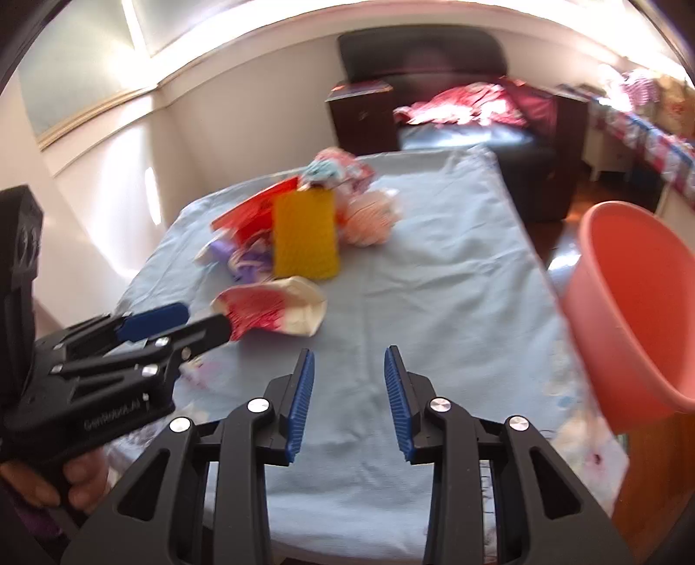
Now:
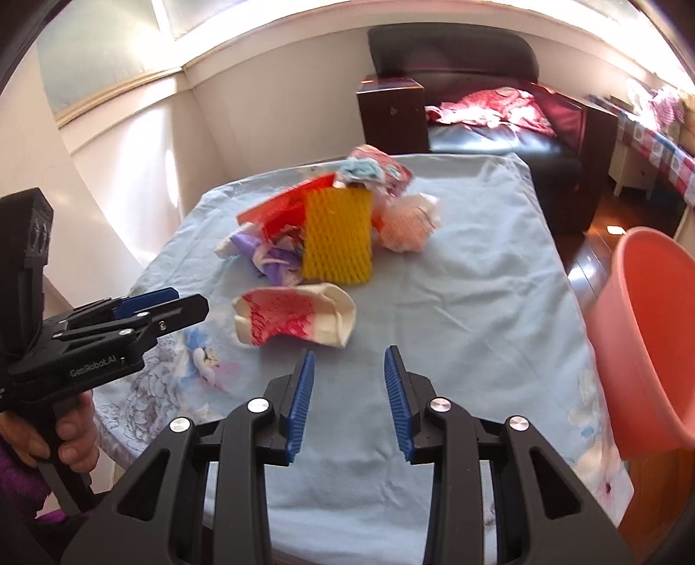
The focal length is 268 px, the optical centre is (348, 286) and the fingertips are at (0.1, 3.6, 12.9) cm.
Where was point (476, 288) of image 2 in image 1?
[440, 273]
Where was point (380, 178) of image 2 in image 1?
[339, 177]
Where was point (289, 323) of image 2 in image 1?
[262, 318]
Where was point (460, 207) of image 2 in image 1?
[425, 200]
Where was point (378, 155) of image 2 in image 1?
[339, 156]
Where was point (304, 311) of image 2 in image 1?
[276, 307]
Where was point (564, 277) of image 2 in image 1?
[531, 255]
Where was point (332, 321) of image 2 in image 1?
[301, 313]
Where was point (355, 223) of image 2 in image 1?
[320, 222]
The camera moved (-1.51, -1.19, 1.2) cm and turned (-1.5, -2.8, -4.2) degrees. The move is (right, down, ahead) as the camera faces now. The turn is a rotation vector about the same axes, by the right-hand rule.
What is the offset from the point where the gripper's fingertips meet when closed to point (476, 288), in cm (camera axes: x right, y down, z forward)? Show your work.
Match in image 1: (440, 273)
Lens distortion: too large to triangulate
Depth by eye ≈ 19.8 cm
Right of the camera ≈ 10.3 cm
Down from the camera ≈ 0.1 cm
Offset = (right, down, depth) − fingertips = (10.3, 0.1, 19.8) − (0.1, 3.6, 12.9) = (10.2, -3.5, 6.9) cm
Between the fingers? no
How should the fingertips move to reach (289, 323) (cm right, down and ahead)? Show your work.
Match in image 1: (262, 318)
Lens distortion: small
Corrected for the turn = (262, 318) rotated by (1.5, 2.8, 4.2) degrees = (275, 305)
Shift in y = 305 − 323 = -18 px
Pixels from centre = 305 − 286 = 19 px
Depth = (focal length × move down − pixels from centre × move ahead) ÷ shift = (268 × (-1.19) − 19 × 1.2) ÷ (-18) = (-318.92 − 22.8) ÷ (-18) = -341.72 ÷ (-18) = 19.0 cm
Right of the camera = (x − centre x) × depth ÷ focal length = (289 − 348) × 19.0 ÷ 268 = -4.2 cm
Down from the camera = (y − centre y) × depth ÷ focal length = (323 − 286) × 19.0 ÷ 268 = 2.6 cm
Offset = (right, down, depth) − fingertips = (-4.2, 2.6, 19.0) − (0.1, 3.6, 12.9) = (-4.3, -1.0, 6.1) cm
Between the fingers? no
